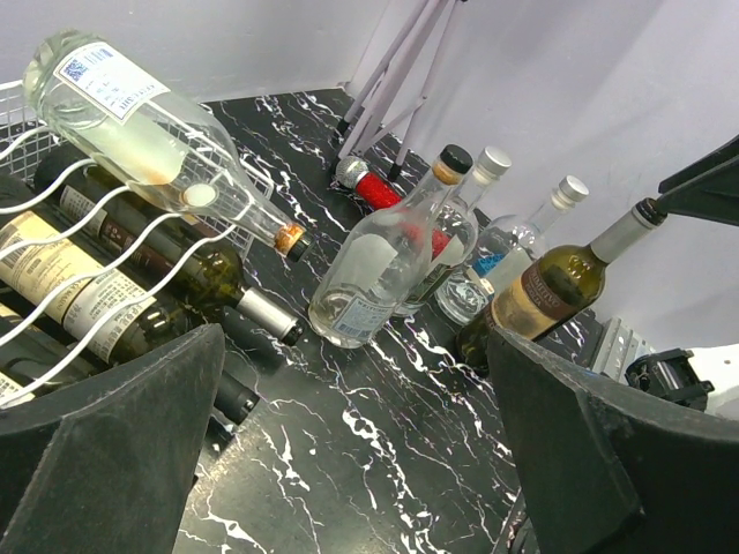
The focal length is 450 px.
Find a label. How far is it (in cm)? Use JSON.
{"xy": [96, 69], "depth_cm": 33.6}
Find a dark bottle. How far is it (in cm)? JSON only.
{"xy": [211, 282], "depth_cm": 41.6}
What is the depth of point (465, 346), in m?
0.60
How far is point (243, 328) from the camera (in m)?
0.48
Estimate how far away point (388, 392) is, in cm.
51.7
